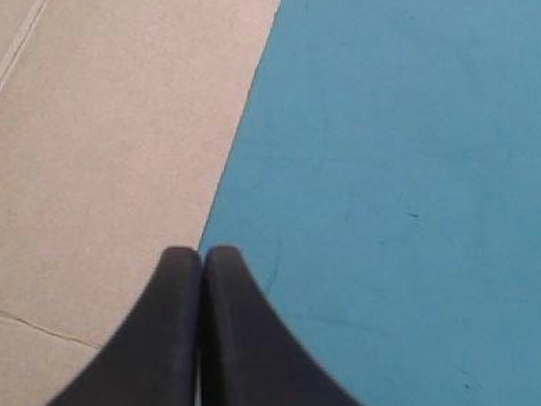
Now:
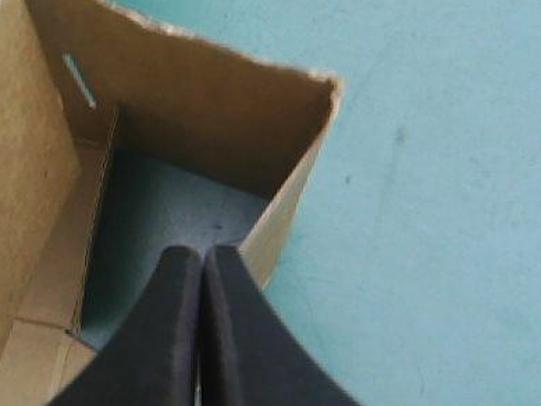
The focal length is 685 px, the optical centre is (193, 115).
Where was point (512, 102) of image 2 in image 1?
out of view
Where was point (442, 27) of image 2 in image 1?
out of view
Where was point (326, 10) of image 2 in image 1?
out of view
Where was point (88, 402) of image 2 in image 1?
on the gripper
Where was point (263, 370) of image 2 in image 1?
on the gripper
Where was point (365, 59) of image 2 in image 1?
out of view
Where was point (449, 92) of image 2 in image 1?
out of view
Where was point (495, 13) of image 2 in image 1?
out of view
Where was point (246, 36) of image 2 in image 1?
out of view
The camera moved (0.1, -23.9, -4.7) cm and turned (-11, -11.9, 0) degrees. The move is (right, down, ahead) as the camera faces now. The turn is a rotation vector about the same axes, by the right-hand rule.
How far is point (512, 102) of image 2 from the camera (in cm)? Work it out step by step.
In image 1: out of view, so can't triangulate
Depth ≈ 37.1 cm
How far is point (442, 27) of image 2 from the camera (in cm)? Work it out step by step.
In image 1: out of view, so can't triangulate
Depth ≈ 38.6 cm
